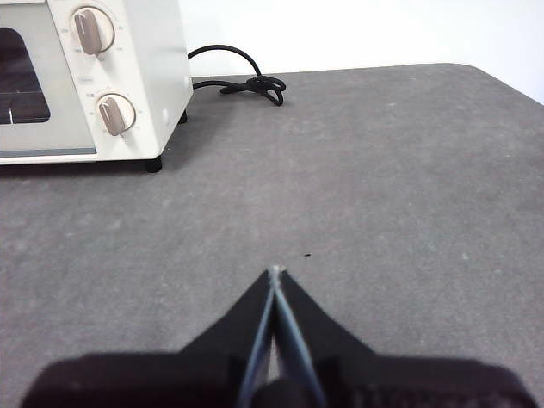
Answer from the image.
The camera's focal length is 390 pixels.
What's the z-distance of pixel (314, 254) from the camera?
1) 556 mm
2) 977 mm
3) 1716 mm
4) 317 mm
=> 4)
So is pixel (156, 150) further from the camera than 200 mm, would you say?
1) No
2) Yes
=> 2)
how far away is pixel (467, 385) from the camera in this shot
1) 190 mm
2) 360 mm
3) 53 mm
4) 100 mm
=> 3)
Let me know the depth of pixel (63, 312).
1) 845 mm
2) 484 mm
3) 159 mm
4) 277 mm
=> 4)
